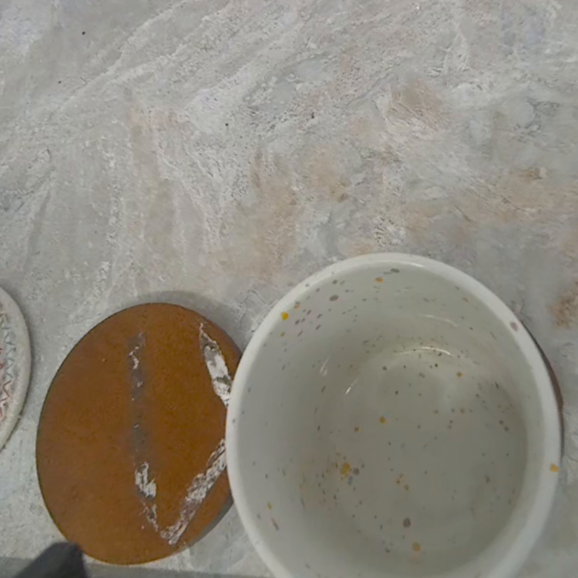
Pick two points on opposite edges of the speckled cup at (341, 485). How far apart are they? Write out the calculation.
True span ≈ 8.3 cm
Edge pixels: (227, 437), (524, 563)
Span in the image = sqrt((524 - 227)^2 + (563 - 437)^2) = 323 px
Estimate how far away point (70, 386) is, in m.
0.292
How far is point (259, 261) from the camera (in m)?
0.303
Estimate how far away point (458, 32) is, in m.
0.319
